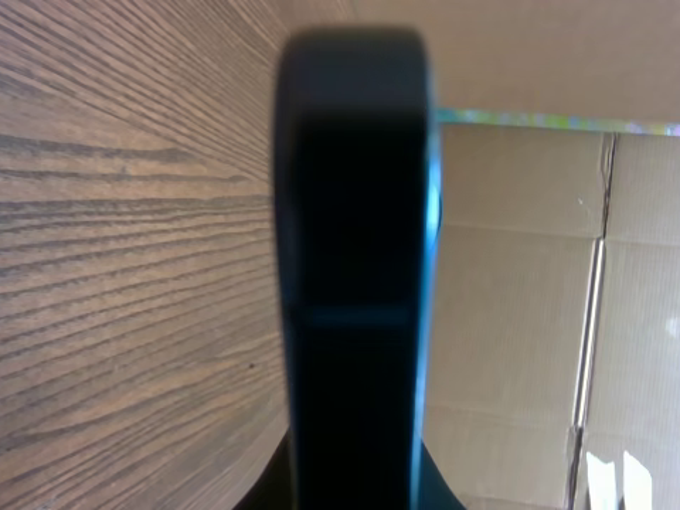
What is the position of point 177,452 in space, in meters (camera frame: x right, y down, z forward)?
(-0.093, 0.114, 0.268)

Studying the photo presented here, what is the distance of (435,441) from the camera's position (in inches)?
38.21

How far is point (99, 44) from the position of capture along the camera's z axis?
0.183 metres

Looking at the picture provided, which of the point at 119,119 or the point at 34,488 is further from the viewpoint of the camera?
the point at 119,119

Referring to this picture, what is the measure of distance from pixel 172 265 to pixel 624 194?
93.1 cm

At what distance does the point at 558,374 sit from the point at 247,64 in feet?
2.891

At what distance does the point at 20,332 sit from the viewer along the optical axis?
16.1cm

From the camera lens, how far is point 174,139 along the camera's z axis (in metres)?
0.237

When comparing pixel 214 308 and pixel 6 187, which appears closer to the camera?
pixel 6 187

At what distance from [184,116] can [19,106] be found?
0.096 metres

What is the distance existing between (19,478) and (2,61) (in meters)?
0.141

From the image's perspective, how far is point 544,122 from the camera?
3.036 ft

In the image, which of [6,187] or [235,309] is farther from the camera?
[235,309]

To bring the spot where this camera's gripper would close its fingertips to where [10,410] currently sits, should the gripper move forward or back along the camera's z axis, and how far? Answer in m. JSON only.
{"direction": "forward", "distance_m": 0.066}

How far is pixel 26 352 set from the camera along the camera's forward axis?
16.5 centimetres

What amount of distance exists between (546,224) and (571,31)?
0.434 m

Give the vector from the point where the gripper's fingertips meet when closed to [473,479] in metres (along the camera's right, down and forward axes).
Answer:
(0.280, 0.440, 0.860)

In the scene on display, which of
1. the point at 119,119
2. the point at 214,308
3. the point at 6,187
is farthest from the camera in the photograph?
the point at 214,308

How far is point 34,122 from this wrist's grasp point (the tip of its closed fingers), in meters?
0.147

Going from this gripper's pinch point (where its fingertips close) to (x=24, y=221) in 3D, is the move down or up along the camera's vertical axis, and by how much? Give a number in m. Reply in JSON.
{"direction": "up", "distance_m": 0.045}

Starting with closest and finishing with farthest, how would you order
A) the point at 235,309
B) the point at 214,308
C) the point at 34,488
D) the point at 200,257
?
the point at 34,488
the point at 200,257
the point at 214,308
the point at 235,309

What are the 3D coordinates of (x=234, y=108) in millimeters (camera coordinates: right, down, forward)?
(-66, -93, 293)

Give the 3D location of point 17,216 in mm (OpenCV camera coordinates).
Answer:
(-107, -13, 156)

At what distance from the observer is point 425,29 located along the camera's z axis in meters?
0.631

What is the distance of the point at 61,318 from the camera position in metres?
0.178

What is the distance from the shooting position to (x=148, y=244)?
224 millimetres

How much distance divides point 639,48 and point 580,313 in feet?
1.692
